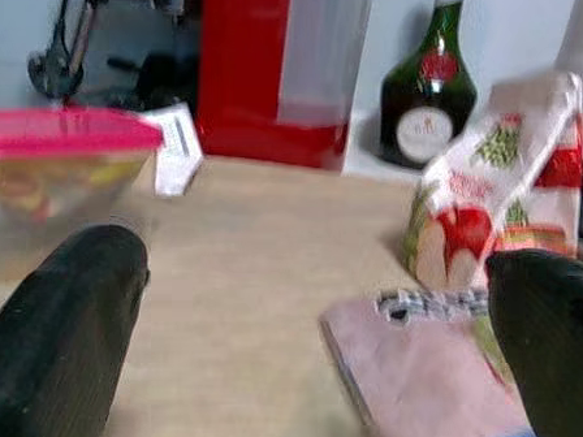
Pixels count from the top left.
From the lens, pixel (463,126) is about 22 inches away.
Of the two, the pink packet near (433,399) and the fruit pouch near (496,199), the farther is the fruit pouch.
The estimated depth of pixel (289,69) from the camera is 17 inches.
